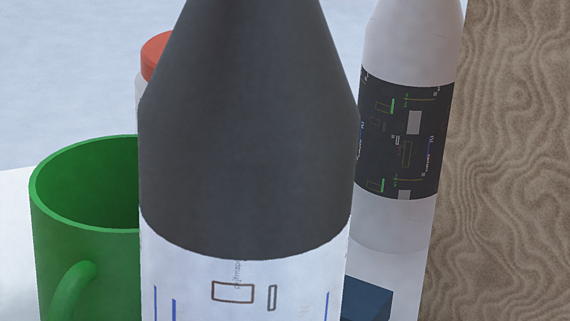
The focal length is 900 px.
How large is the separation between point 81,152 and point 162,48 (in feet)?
0.339

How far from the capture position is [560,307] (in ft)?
1.365

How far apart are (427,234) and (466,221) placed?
12.9 cm

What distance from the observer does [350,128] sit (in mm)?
294

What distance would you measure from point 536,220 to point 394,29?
0.148m

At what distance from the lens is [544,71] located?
385 mm

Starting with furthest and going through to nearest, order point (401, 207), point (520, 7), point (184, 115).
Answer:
point (401, 207)
point (520, 7)
point (184, 115)

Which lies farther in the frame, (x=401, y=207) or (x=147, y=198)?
(x=401, y=207)

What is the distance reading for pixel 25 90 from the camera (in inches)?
92.21

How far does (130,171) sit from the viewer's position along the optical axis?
1.515 ft

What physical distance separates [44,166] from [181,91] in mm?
166

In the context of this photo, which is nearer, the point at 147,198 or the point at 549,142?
the point at 147,198

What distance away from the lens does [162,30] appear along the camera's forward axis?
2.780m

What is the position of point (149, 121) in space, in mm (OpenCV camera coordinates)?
(-44, -13, 289)

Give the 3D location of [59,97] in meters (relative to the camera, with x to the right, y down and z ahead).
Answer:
(-0.580, -0.163, 2.316)

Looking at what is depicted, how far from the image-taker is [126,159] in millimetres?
458

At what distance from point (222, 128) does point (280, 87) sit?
0.85 inches

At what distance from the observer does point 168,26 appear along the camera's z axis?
2.818 metres

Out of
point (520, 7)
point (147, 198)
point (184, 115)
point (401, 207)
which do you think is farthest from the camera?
point (401, 207)

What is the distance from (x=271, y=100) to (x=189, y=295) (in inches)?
2.97

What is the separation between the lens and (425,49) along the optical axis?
19.82 inches

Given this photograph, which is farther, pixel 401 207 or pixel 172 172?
pixel 401 207

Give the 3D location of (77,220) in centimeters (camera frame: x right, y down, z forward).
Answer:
(-10.6, 3.0, 45.9)
